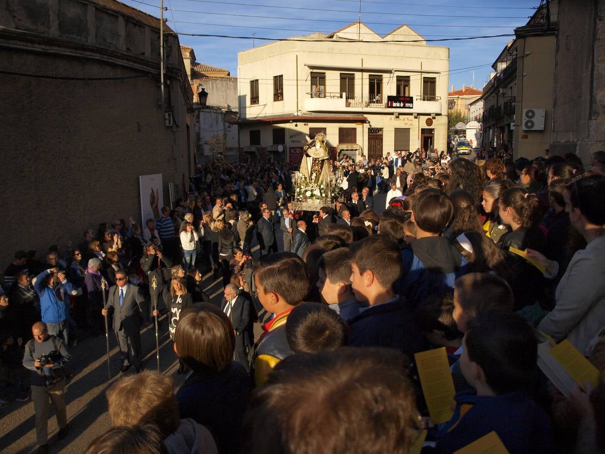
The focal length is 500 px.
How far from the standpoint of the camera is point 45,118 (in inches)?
380

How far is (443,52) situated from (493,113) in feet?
32.1

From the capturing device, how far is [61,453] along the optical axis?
5363 mm

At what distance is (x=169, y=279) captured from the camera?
897 centimetres

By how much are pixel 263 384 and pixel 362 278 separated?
5.38 ft

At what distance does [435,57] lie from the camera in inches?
1471

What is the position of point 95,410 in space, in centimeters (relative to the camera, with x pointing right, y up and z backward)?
(-255, -226, -616)

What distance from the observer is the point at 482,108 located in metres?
78.8

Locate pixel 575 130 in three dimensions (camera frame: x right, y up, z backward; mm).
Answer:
(6104, 2159, -11219)

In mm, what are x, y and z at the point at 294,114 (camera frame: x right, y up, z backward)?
(-551, 7916, -35406)

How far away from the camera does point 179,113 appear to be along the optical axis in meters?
15.7

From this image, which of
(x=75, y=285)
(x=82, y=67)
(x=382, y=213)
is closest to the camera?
(x=382, y=213)

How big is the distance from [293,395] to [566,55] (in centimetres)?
1338

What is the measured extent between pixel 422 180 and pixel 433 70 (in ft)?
104

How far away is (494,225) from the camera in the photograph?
5.17 metres

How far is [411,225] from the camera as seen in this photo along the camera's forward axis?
474 cm

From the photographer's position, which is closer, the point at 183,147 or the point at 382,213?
the point at 382,213

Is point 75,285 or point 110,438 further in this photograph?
point 75,285

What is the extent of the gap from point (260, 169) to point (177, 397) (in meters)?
25.9

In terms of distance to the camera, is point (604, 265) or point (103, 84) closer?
point (604, 265)

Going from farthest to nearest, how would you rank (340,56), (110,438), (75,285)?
(340,56), (75,285), (110,438)

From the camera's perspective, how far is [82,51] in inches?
417

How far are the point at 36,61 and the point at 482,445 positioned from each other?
1019 centimetres
